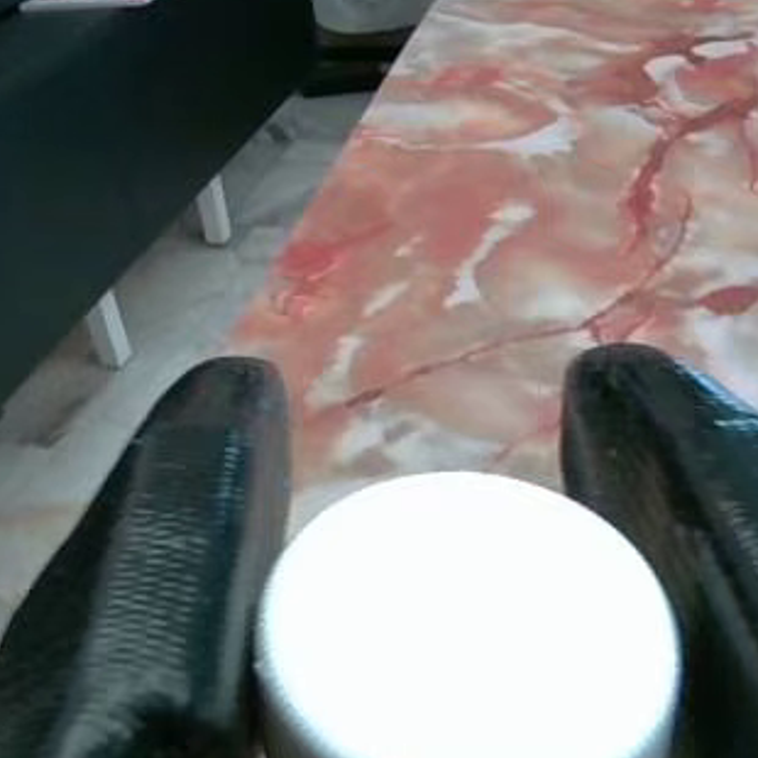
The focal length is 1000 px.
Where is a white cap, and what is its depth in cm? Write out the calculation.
Location: (465, 668)
Edges: (260, 687), (678, 687)
Apparent size = 678 - 260 = 418 px
True size ~ 2.6 cm
Distance = focal length * true size / apparent size = 1000 * 2.6 / 418 = 6.2 cm
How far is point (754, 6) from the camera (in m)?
0.56
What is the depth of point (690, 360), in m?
0.30
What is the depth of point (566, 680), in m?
0.06
